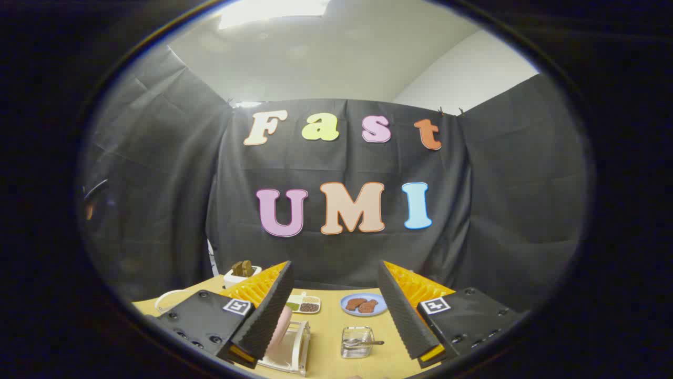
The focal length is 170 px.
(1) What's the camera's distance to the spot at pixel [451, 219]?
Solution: 90.0 centimetres.
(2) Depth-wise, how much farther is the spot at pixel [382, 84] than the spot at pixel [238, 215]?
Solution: 105.3 centimetres.
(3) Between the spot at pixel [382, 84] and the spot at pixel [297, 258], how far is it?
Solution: 264.1 centimetres.
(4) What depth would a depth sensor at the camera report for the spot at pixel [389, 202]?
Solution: 93.4 centimetres.
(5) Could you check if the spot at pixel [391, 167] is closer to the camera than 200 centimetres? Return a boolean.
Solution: True
